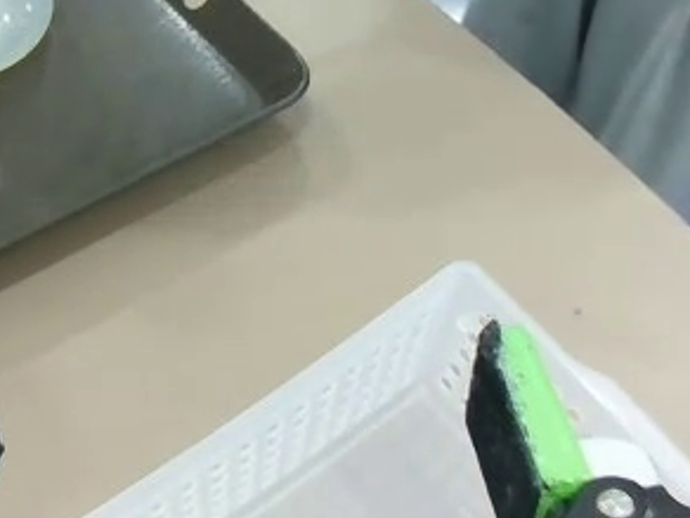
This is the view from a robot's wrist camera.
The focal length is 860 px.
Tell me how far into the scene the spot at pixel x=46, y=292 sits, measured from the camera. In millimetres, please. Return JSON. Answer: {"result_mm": 369}
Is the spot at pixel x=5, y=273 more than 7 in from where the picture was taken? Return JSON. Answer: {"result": true}
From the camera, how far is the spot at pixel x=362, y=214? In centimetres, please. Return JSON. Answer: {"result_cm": 41.7}
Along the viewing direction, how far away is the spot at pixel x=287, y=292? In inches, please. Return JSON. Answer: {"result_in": 15.3}
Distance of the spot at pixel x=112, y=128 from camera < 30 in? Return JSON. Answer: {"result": true}
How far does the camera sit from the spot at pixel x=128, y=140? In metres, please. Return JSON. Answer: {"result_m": 0.415}
